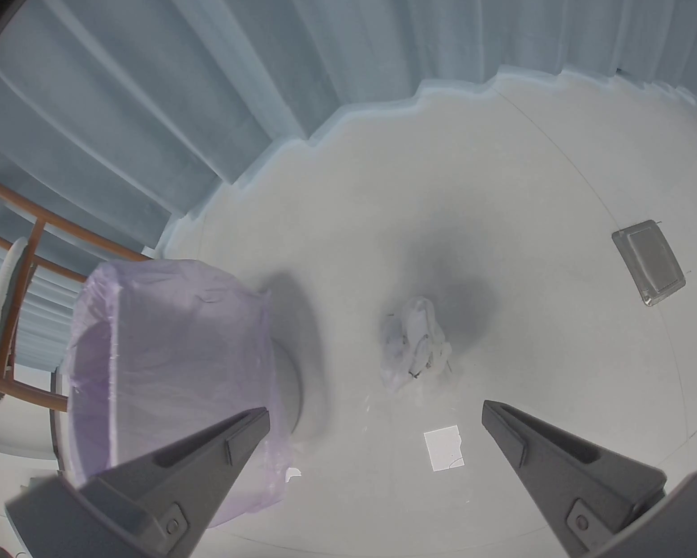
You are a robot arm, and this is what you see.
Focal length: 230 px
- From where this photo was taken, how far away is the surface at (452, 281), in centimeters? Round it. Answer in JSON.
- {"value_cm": 28}
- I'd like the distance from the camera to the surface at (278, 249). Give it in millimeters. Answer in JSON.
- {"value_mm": 416}
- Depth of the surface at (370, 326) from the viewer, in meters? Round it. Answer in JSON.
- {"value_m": 0.30}
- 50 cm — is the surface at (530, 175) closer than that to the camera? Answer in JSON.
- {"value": true}
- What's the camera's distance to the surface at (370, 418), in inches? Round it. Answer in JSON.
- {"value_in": 10}
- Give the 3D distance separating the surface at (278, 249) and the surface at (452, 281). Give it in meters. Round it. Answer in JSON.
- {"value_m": 0.30}
